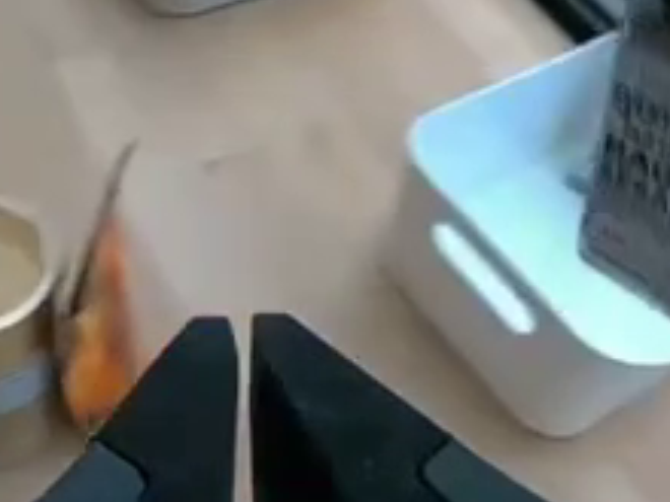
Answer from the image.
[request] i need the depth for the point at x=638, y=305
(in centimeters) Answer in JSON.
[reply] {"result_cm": 50.8}
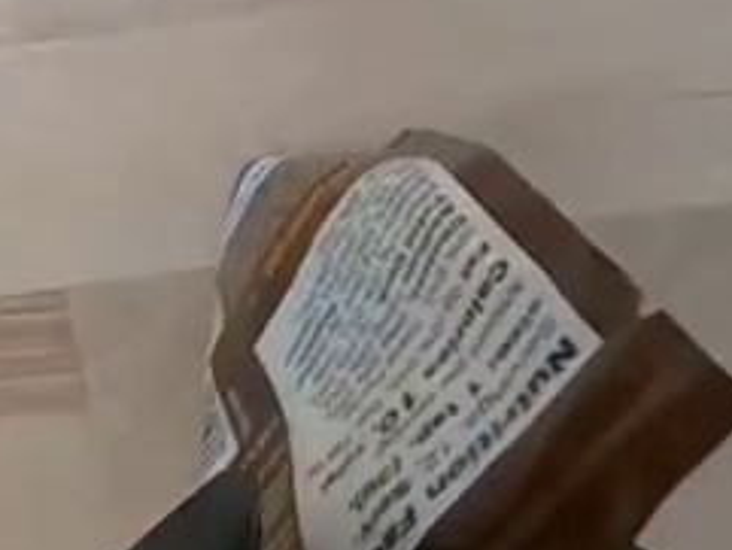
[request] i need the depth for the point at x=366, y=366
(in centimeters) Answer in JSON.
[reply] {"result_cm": 11.7}
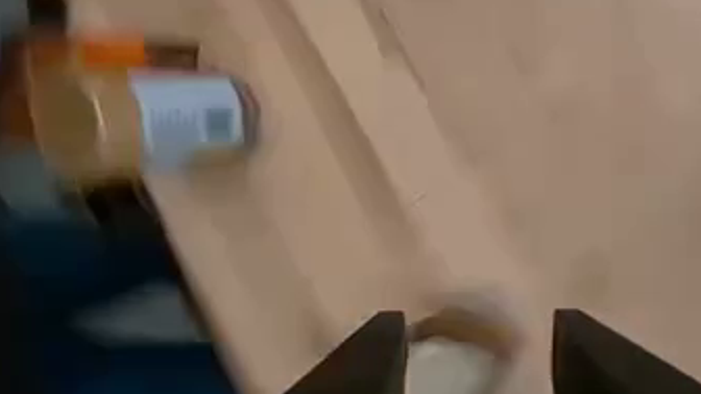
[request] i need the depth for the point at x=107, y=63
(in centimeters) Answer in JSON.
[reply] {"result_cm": 39.0}
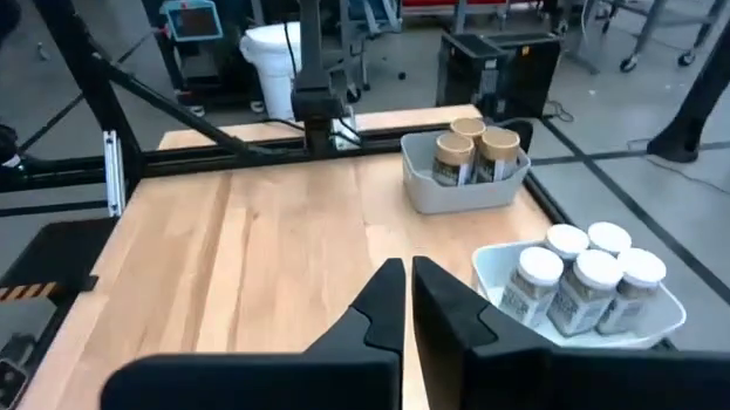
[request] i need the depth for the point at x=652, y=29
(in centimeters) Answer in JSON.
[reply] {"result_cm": 336.3}
